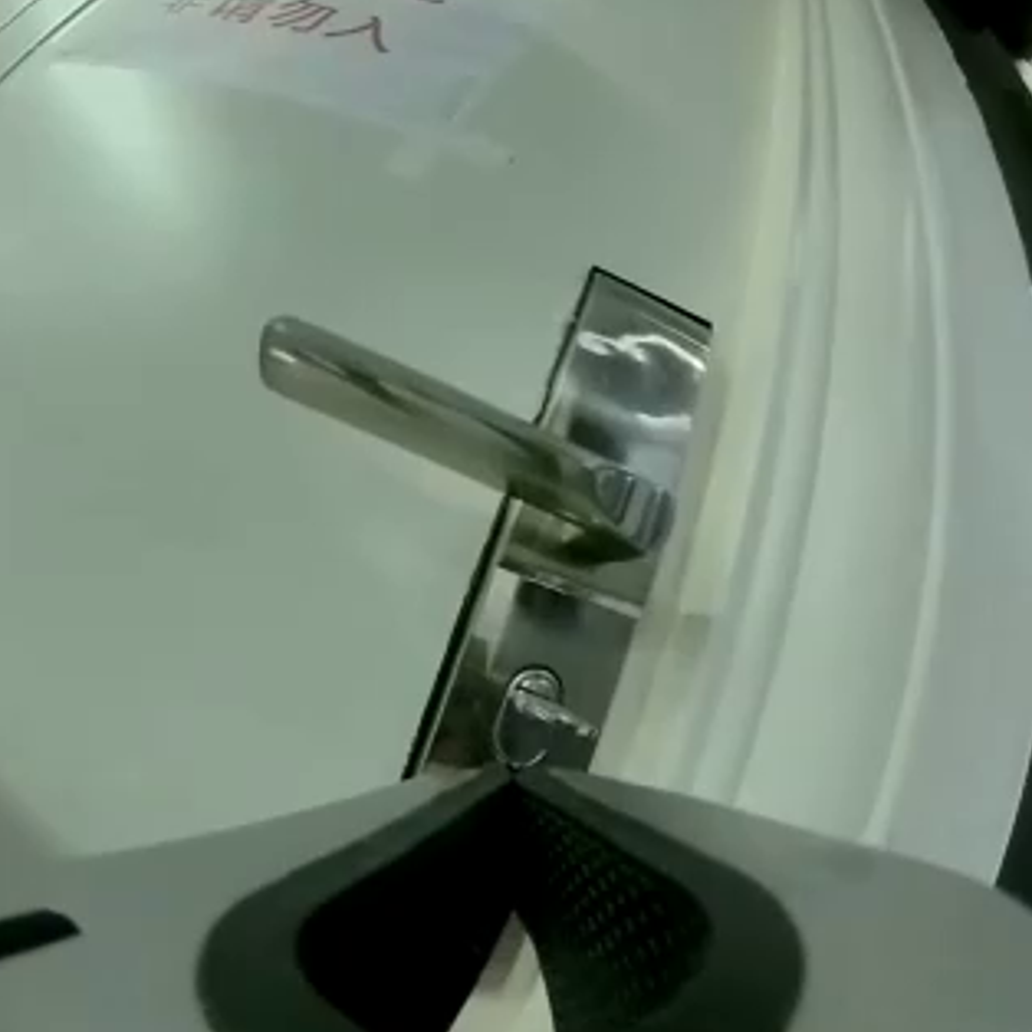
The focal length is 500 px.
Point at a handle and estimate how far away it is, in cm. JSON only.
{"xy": [307, 366], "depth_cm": 12.2}
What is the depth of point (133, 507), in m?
0.174
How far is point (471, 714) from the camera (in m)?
0.185
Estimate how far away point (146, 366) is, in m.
0.180
